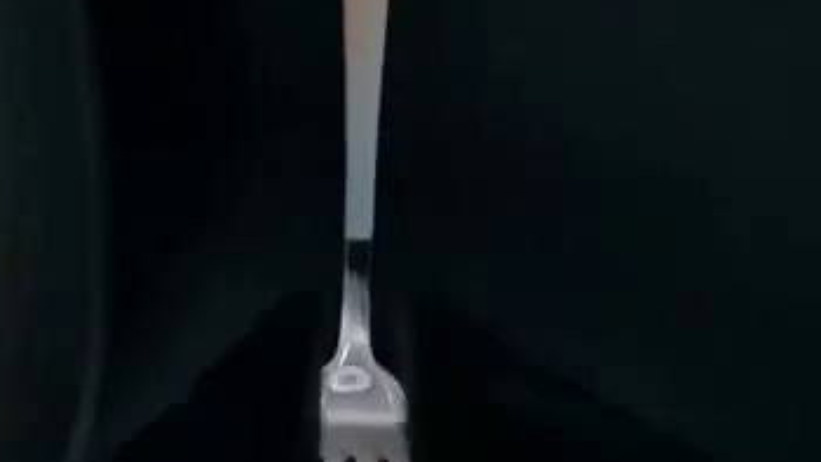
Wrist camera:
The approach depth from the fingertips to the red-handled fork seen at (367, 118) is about 32 mm.
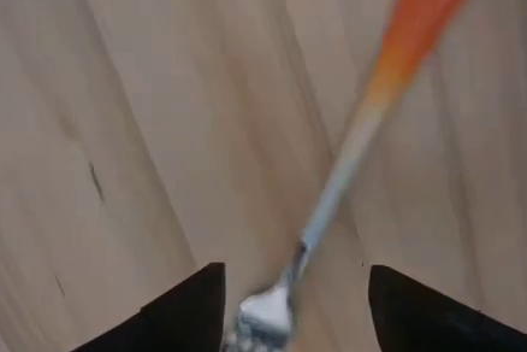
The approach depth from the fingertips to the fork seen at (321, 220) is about 19 mm.
